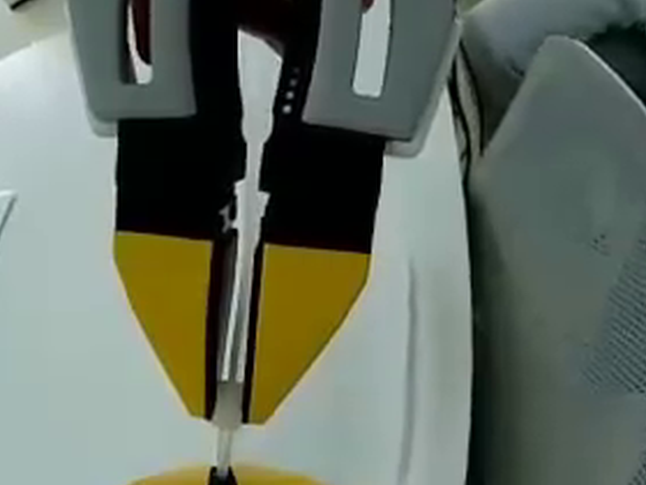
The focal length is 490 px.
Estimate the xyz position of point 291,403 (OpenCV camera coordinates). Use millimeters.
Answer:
(-20, 118, 348)

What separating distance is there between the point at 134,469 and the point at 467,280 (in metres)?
0.301

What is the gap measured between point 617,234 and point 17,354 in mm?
542

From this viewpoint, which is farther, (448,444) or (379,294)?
(379,294)

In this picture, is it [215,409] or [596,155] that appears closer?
[215,409]

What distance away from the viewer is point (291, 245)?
9.9 centimetres

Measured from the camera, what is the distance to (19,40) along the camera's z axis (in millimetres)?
2631

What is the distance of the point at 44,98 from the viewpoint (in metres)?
0.701

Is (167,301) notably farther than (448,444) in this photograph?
No

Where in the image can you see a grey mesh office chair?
(617, 398)

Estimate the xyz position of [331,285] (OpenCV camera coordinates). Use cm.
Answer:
(0.2, 0.9, 10.2)

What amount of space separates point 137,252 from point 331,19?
6.2 centimetres

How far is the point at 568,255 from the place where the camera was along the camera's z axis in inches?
10.93

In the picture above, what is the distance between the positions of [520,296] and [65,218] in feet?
1.612

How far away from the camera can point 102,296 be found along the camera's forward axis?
1.466 feet

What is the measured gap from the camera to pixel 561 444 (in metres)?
0.253

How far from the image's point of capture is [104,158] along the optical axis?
0.560 metres

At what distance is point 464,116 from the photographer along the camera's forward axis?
1.490 ft

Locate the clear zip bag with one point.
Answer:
[224,340]
